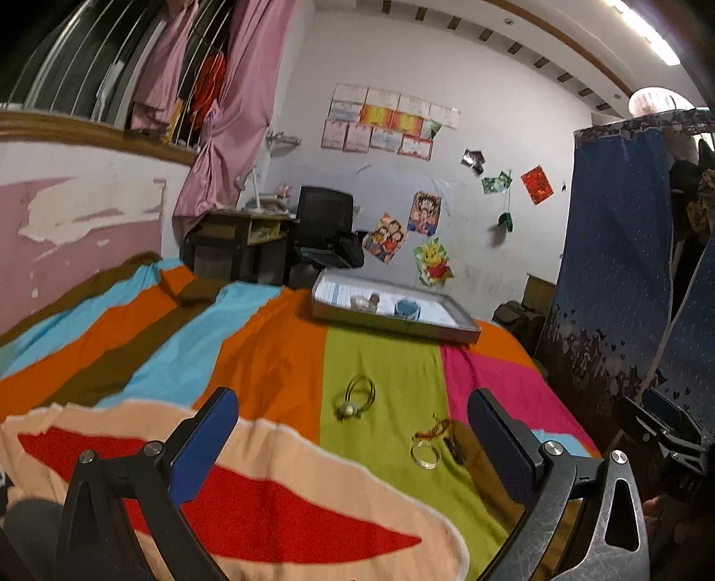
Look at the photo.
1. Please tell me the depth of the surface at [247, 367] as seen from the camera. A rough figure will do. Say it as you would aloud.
Forty-one centimetres.
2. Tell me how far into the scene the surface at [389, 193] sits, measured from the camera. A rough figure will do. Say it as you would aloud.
Two hundred nineteen centimetres.
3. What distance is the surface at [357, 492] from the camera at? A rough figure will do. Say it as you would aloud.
Twenty-six centimetres.
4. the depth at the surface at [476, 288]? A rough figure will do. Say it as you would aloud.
Two hundred forty-one centimetres.
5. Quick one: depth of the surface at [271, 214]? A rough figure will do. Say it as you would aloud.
One hundred forty-six centimetres.
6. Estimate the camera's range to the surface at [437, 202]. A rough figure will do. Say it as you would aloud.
Two hundred twenty centimetres.
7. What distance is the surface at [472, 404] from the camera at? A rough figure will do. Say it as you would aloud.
Ten centimetres.
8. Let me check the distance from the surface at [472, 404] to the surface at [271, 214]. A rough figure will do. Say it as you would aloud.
One hundred fifty-seven centimetres.
